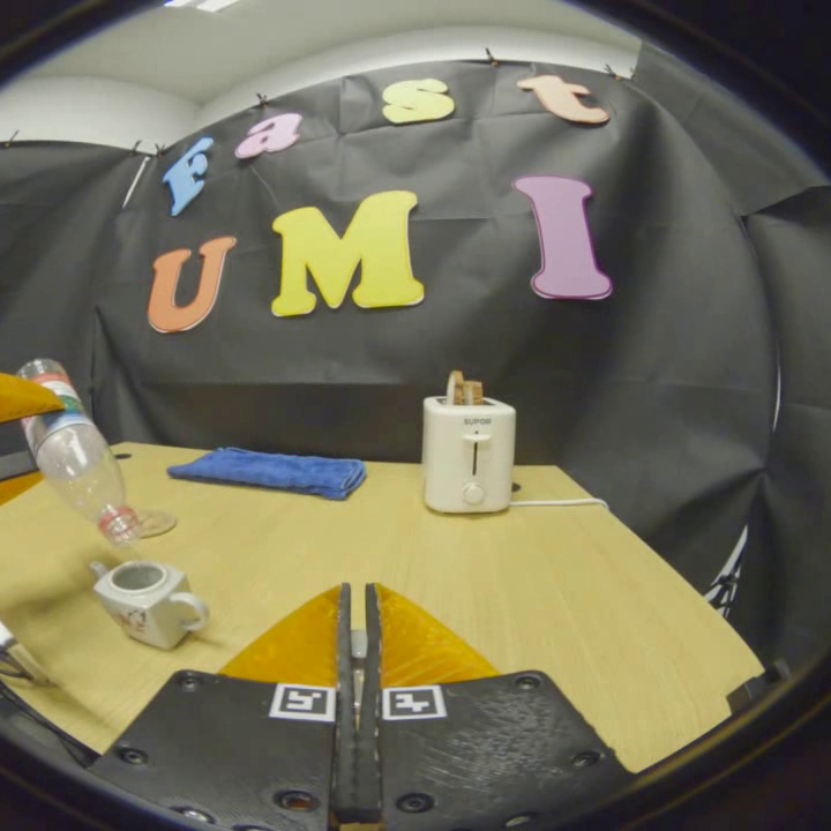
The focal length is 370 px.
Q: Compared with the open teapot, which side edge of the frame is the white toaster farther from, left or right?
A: left
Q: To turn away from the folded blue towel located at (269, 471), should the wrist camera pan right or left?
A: right
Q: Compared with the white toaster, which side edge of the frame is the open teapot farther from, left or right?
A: right
